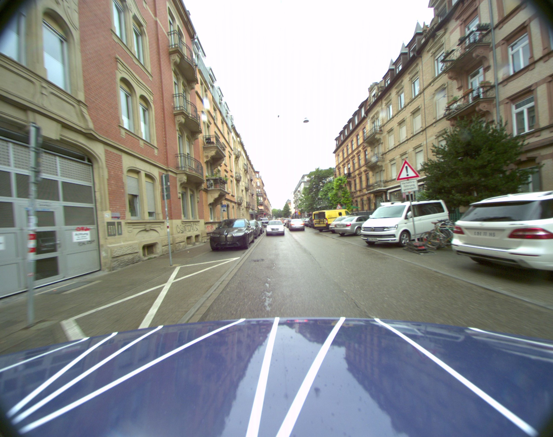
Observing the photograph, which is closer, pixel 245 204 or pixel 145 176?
pixel 145 176

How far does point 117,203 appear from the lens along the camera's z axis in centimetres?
703

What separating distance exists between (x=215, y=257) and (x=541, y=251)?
9.45 meters

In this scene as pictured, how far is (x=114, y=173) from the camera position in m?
7.01

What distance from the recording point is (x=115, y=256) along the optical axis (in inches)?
260

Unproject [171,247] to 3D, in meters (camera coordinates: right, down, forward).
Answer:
(-5.53, 1.40, 10.16)

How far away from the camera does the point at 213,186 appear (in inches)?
633

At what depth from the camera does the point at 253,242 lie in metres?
13.3

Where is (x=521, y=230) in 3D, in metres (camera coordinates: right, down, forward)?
(4.62, 0.20, 3.68)

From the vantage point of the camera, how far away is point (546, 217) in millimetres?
3529

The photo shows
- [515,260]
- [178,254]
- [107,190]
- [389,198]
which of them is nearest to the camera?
[515,260]

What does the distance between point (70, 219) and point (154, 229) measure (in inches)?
130

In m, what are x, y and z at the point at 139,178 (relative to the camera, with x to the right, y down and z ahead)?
(-5.92, -1.82, 8.30)

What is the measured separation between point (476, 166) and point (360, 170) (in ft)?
74.5

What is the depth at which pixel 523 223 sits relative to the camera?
12.1 feet

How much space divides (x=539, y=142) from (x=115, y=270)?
2067 centimetres

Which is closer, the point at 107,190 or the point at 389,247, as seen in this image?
the point at 107,190

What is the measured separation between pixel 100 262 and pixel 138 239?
5.74 ft

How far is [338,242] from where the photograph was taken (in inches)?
483

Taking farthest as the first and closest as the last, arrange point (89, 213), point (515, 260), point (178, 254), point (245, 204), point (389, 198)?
point (245, 204) → point (389, 198) → point (178, 254) → point (89, 213) → point (515, 260)

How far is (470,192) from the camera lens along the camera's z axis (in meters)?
11.6

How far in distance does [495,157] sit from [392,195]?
44.8 feet

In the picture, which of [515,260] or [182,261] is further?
[182,261]
